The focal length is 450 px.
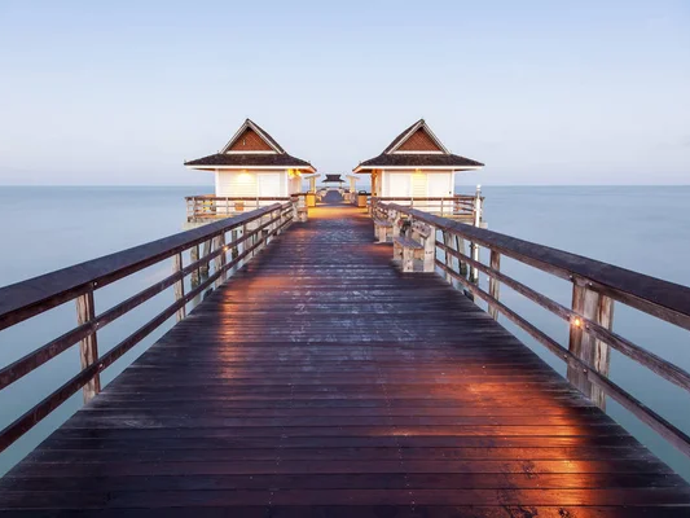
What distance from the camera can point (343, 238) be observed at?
1399cm

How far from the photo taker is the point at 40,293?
2483 millimetres

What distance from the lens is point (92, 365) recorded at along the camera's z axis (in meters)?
3.27

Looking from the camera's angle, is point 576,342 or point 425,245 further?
point 425,245

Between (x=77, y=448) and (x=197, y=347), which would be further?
(x=197, y=347)

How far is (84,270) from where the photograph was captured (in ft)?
10.0

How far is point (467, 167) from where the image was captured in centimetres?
2524

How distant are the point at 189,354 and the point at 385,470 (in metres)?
2.47

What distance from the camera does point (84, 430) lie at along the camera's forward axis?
2889 mm

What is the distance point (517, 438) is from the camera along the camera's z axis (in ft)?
9.36

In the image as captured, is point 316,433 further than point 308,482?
Yes

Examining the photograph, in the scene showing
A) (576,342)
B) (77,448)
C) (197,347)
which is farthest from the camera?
(197,347)

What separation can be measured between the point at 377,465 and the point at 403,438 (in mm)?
338

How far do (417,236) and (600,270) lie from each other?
279 inches

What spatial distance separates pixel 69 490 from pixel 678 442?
3.11 m

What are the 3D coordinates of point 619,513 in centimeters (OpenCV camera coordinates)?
(131, 122, 220)

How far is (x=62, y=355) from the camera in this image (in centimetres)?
1576

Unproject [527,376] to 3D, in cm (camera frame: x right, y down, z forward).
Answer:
(153, 98, 385)

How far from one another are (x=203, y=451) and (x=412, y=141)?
26.7m

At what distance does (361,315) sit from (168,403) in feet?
9.43

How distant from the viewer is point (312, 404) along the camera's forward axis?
3278 millimetres

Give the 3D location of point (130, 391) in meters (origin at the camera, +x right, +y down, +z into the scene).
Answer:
(-1.65, 1.02, 3.46)

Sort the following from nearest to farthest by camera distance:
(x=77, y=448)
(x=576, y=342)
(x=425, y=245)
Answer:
(x=77, y=448)
(x=576, y=342)
(x=425, y=245)
